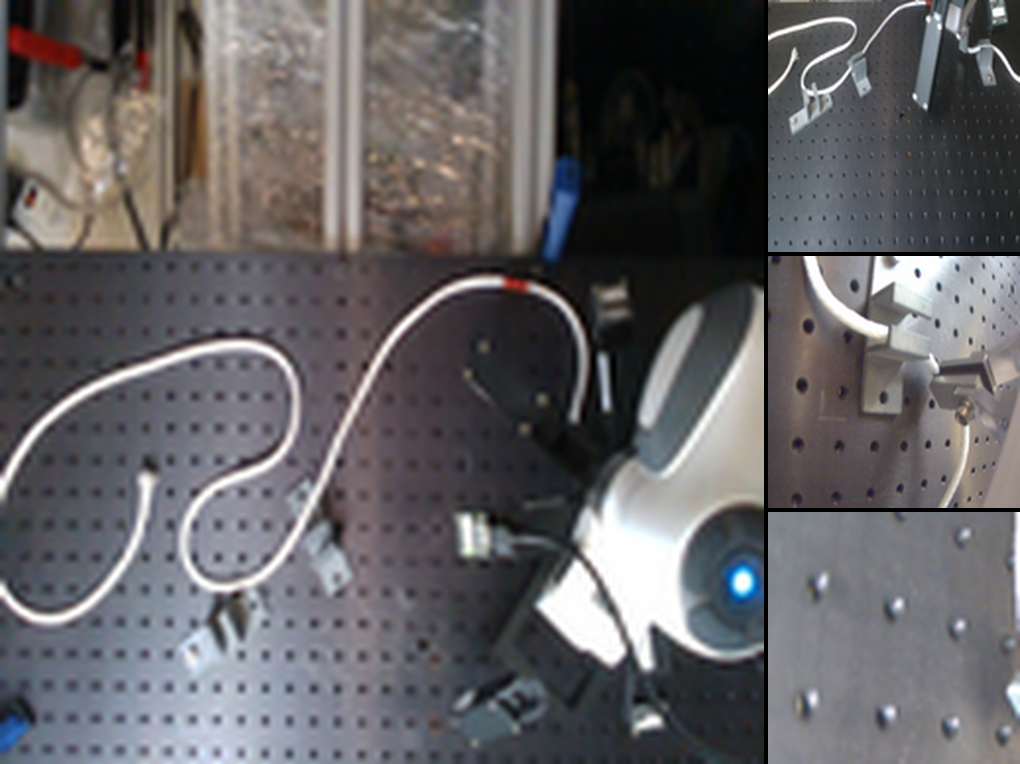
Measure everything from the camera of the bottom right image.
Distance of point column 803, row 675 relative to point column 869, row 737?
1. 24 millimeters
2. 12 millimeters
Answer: 1
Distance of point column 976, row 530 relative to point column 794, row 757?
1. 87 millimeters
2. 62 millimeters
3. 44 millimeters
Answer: 1
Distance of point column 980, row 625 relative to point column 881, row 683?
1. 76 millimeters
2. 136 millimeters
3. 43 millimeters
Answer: 3
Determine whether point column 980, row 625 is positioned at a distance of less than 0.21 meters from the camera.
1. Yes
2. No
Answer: 1
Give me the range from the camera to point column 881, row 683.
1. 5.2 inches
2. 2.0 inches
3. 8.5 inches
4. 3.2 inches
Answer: 1
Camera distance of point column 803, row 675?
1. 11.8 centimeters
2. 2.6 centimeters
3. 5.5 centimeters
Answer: 1
